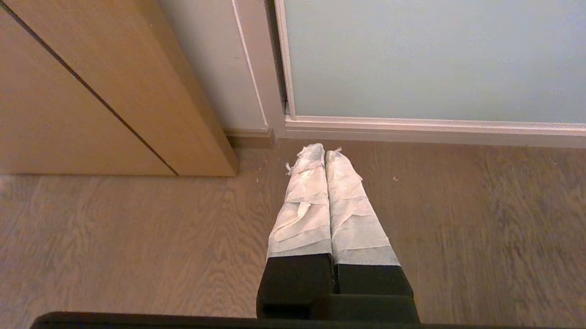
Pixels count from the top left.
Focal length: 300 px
**How far into the scene is the wood-grain floor at pixel [458, 219], counting from the camera? [mm] Answer in a sentence.**
It's about 686 millimetres away.

**If I drew a straight line from the brown wooden side panel at pixel [92, 92] to point [24, 106], how long would it be? [mm] Answer in a sentence.**
I'd say 143 millimetres.

**In this picture, how far from the camera is the brown wooden side panel at pixel [92, 92]? [mm] Tell me briefly.**
454 millimetres or so.

**What's the camera-distance offset of point [94, 148] beyond point [24, 106]? [mm] Answer in a sentence.**
It's 129 millimetres farther away.

**Pick the nearer of point [451, 247] and point [236, 62]. Answer in a sentence.**
I'd say point [236, 62].

**distance the wood-grain floor at pixel [458, 219] and point [236, 62]
[mm] Tell me briefly.**
596 millimetres or so.

